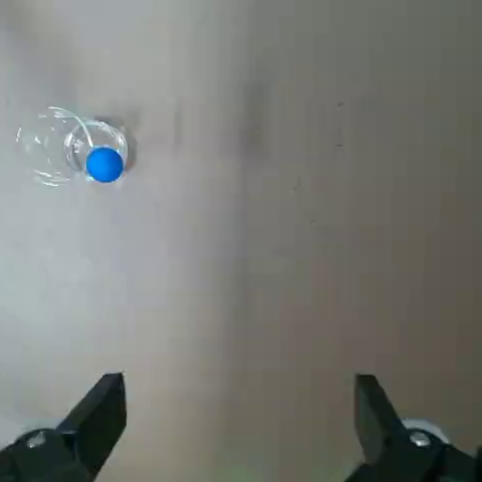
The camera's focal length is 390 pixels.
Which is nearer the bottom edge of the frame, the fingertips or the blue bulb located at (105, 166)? the fingertips
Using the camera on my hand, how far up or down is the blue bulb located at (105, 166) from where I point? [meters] 0.108 up
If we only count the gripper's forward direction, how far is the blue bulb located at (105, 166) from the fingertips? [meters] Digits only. 0.306
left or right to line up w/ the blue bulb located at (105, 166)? left
